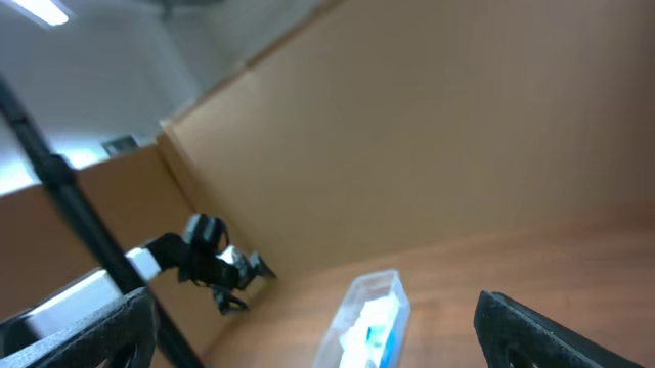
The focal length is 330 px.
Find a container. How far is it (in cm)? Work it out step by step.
Position in the image: (362, 340)
Edges: (336, 314), (404, 331)
Span in the image = sqrt((404 - 336)^2 + (331 - 314)^2) = 70 px
Actual span: about 16.2 cm
Depth = focal length * actual span / span in the image = 330 * 16.2 / 70 = 76.4 cm
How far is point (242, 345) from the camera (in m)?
1.075
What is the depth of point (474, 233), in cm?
96.3
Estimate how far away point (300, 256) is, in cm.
131.2
